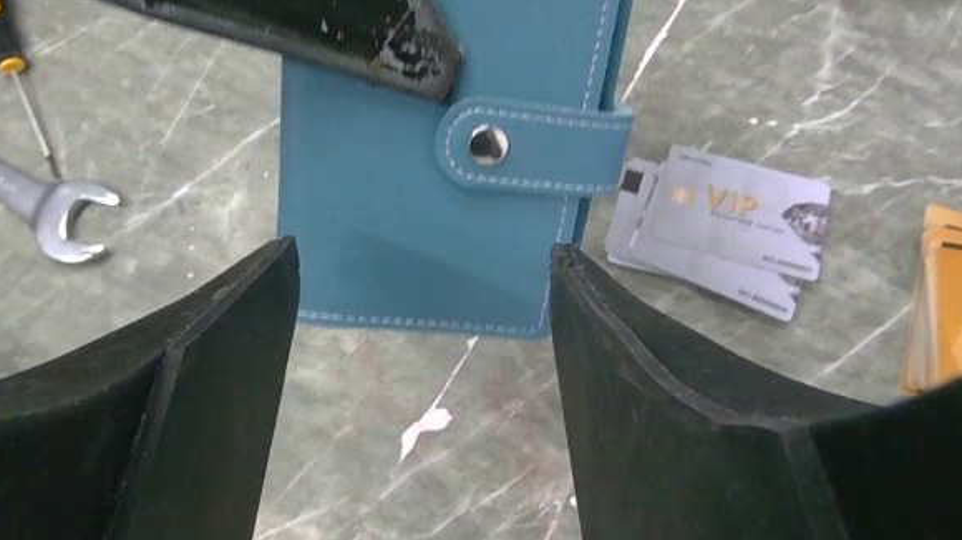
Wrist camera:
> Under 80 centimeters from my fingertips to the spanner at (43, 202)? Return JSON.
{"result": true}
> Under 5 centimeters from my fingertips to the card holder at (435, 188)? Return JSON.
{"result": true}
